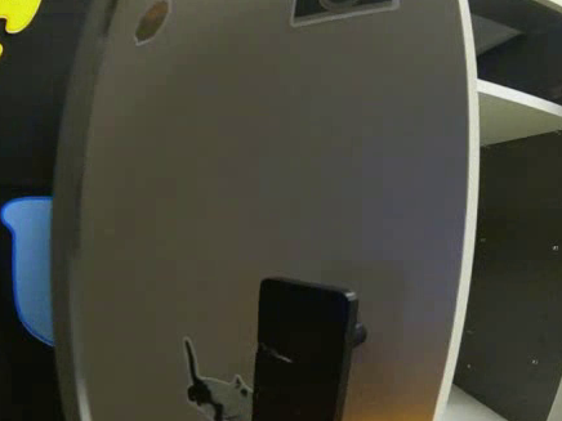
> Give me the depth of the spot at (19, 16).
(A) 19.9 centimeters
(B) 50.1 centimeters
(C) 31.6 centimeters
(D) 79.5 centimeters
(B) 50.1 centimeters
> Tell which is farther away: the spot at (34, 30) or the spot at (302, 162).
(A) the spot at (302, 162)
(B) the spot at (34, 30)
(B) the spot at (34, 30)
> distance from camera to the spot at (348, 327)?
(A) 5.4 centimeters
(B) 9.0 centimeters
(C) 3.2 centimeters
(B) 9.0 centimeters
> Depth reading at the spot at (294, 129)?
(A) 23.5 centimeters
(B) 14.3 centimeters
(B) 14.3 centimeters
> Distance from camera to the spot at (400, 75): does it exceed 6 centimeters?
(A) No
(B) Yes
(B) Yes
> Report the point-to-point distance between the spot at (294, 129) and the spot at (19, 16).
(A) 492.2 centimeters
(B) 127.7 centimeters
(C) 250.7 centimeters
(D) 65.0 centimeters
(D) 65.0 centimeters
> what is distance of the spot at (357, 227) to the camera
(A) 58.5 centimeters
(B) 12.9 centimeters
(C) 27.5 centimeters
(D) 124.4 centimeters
(B) 12.9 centimeters
